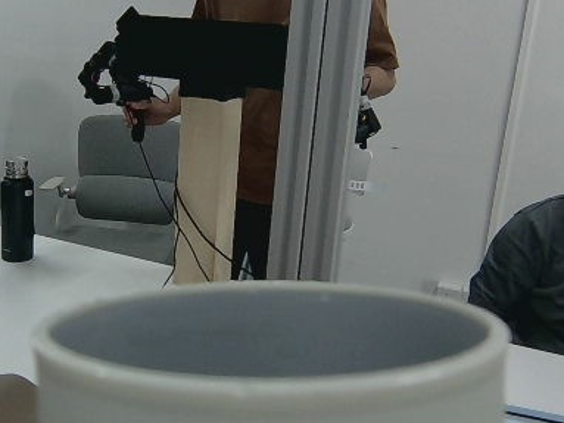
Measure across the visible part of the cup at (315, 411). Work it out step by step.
Actual span ≈ 8.3 cm
Opposite edges: (39, 411), (502, 411)
Span in pixels = 502 - 39 = 463 px
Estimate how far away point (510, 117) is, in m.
2.282
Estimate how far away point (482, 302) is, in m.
1.462
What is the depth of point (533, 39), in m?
2.209
